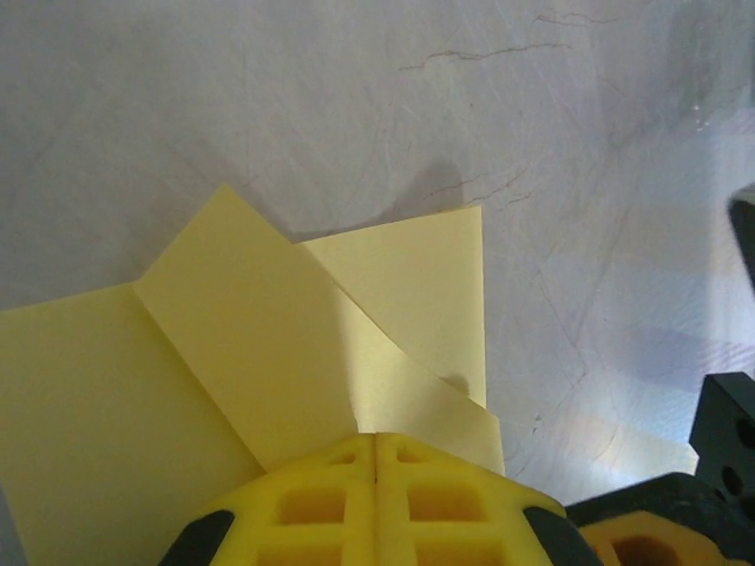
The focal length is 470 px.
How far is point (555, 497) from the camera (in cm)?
16.7
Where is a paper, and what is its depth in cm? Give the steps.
Pixel: (289, 359)
Edges: (252, 452), (369, 319)
Span in the image = sqrt((369 - 252)^2 + (452 - 319)^2) = 177 px
Real span ≈ 3.1 cm
Depth = focal length * real span / span in the image = 470 * 3.1 / 177 = 8.2 cm
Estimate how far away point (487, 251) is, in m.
0.116
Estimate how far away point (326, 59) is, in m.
0.076
